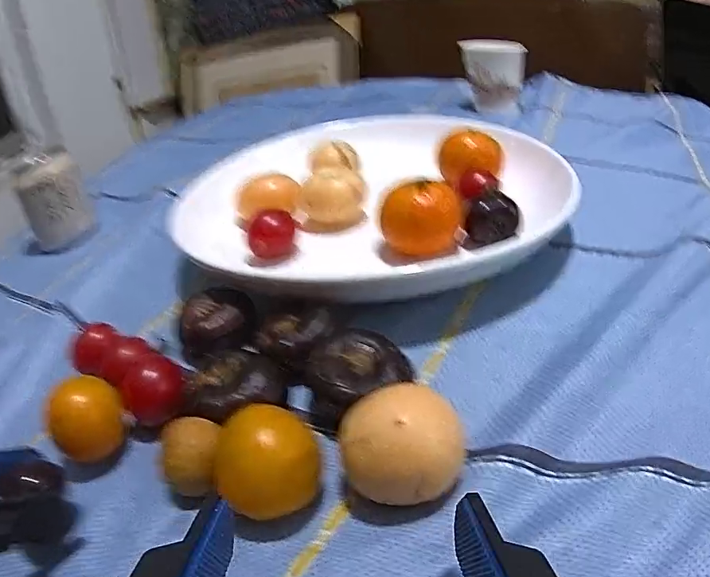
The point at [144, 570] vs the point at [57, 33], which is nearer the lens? point at [144, 570]
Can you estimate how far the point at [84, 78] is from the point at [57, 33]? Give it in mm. 193
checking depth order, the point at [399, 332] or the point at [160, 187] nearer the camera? point at [399, 332]
